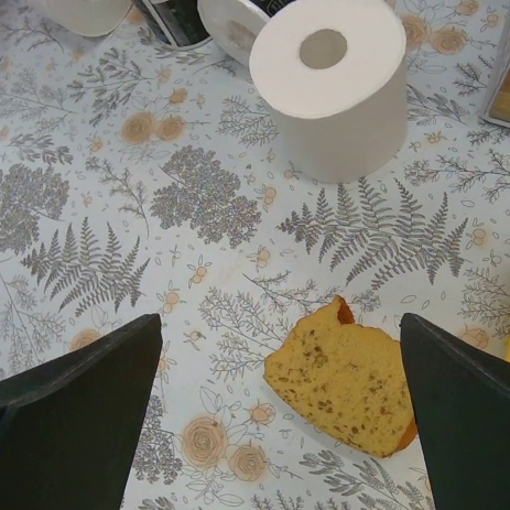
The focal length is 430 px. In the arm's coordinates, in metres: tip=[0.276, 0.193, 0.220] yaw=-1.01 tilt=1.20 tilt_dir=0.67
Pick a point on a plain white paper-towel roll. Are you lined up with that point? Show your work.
Plain white paper-towel roll: at (325, 61)
Going straight down, the gripper lands at: (350, 369)
Error right in the picture: about 0.000 m
Error up in the picture: about 0.216 m
Picture right, in the arm's axes = (cos(yaw), sin(yaw)) = (cos(-1.01), sin(-1.01)) = (0.532, -0.847)
Picture up, in the arm's axes = (-sin(yaw), cos(yaw)) = (0.847, 0.532)
Move = error right * picture right + error up * picture up = 0.000 * (0.532, -0.847) + 0.216 * (0.847, 0.532) = (0.183, 0.115) m
Goal = tip + move = (0.276, 0.193) + (0.183, 0.115) = (0.459, 0.308) m
Length of the move = sqrt(0.183^2 + 0.115^2) = 0.216 m
Lined up (within 0.02 m)? 0.216 >= 0.02, so no
